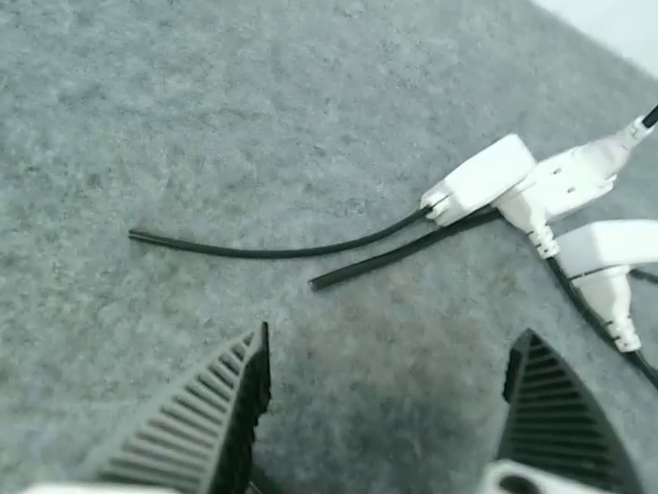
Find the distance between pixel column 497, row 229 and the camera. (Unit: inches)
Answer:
Approximately 9.9 inches.
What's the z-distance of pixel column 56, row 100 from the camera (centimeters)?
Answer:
Approximately 20.4 centimeters.
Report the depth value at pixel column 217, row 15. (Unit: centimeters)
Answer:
Approximately 26.0 centimeters.
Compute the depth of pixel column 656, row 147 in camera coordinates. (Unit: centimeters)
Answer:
Approximately 34.1 centimeters.
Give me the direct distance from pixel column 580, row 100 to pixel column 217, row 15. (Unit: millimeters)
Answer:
Approximately 241 millimeters.
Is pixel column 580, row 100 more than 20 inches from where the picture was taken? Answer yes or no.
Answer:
No.
